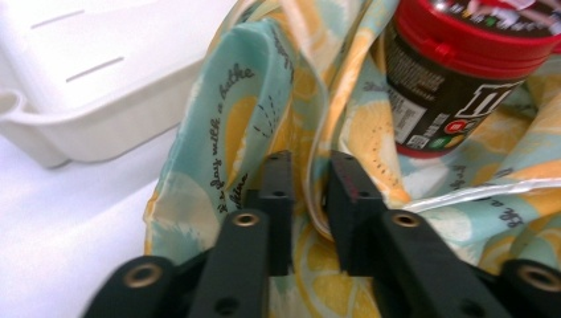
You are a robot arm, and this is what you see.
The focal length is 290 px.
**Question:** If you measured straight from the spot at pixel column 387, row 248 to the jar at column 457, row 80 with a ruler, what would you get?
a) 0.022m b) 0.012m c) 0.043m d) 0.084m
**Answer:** d

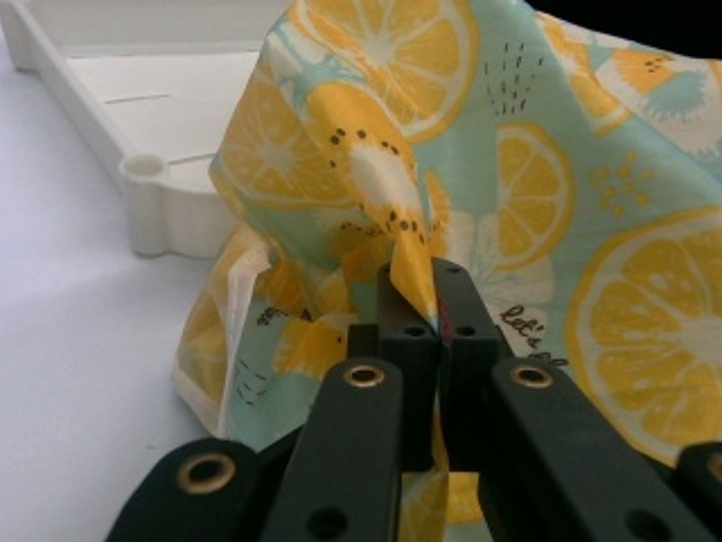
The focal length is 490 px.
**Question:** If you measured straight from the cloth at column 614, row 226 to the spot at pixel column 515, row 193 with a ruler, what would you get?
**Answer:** 0.030m

